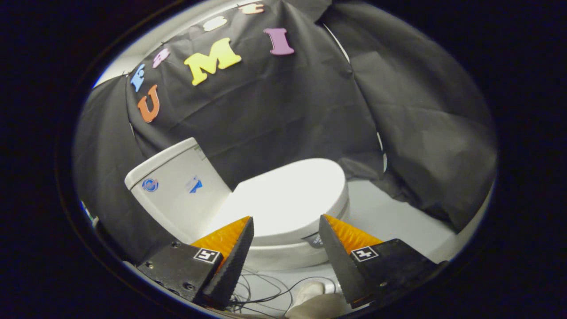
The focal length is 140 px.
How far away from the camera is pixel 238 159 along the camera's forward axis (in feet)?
3.647

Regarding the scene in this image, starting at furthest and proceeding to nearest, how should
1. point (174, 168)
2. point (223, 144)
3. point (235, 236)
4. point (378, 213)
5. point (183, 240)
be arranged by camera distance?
point (223, 144)
point (378, 213)
point (174, 168)
point (183, 240)
point (235, 236)

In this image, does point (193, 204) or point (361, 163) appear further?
point (361, 163)

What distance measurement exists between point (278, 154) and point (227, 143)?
418mm

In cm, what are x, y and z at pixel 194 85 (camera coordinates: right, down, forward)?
(-70.0, -65.3, 74.0)

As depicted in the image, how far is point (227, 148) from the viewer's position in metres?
1.061

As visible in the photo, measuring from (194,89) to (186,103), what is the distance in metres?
0.149

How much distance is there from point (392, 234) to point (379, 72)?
934 millimetres

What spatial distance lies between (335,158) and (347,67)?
31.00 inches

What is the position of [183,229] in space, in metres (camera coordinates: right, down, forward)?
(-0.317, 0.237, 0.295)

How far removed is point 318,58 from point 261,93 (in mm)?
493

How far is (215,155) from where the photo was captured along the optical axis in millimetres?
1086

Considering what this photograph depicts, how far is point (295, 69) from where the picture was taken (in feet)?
2.513

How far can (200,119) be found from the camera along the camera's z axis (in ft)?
2.979

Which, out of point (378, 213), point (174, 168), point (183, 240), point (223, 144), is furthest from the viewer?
point (223, 144)

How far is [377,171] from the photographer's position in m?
0.958

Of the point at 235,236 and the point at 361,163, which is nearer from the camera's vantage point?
the point at 235,236

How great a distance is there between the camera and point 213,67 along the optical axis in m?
0.671

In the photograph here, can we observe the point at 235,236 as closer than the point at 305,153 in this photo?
Yes

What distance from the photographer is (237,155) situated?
3.594ft

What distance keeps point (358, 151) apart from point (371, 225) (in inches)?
25.57

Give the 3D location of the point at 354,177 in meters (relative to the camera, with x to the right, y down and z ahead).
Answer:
(0.526, 0.148, 1.035)

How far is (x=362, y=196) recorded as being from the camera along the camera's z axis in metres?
0.811
